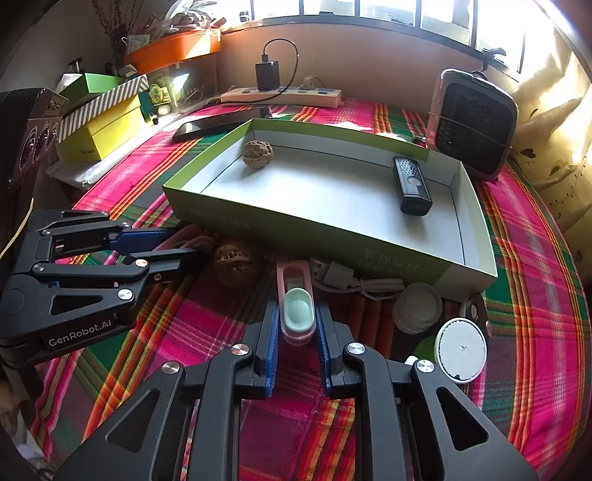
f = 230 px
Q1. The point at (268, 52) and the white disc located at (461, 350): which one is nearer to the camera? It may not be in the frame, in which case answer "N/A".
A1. the white disc located at (461, 350)

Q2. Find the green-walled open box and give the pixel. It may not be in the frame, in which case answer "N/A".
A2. (296, 226)

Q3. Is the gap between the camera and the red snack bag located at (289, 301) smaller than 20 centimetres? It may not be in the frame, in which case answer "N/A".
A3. N/A

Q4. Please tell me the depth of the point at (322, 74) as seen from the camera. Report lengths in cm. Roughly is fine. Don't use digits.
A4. forty-three centimetres

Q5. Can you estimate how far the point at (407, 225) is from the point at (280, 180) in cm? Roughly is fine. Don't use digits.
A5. twelve centimetres

